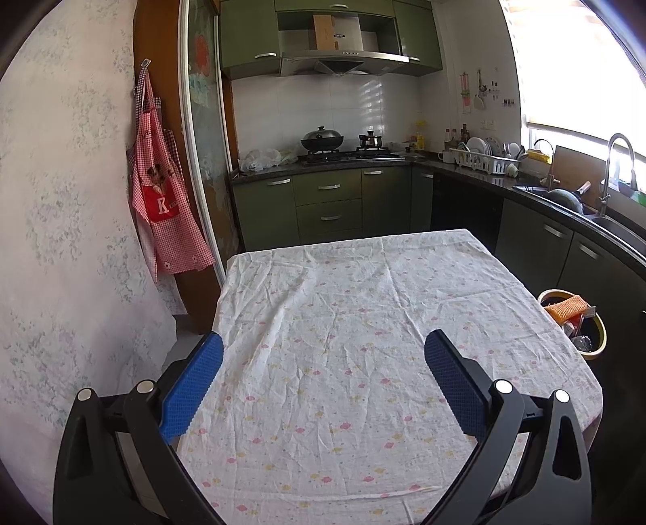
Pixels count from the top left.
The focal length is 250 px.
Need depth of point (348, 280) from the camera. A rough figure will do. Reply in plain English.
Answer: Approximately 49 cm.
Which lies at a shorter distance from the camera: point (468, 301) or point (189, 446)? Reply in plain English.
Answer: Point (189, 446), it seems.
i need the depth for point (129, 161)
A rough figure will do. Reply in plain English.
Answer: Approximately 78 cm.
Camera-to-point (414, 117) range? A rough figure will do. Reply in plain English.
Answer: Roughly 194 cm.
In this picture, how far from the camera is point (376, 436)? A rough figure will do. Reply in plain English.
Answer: Depth: 22 cm.
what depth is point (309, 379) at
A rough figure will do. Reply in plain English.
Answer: Around 30 cm.
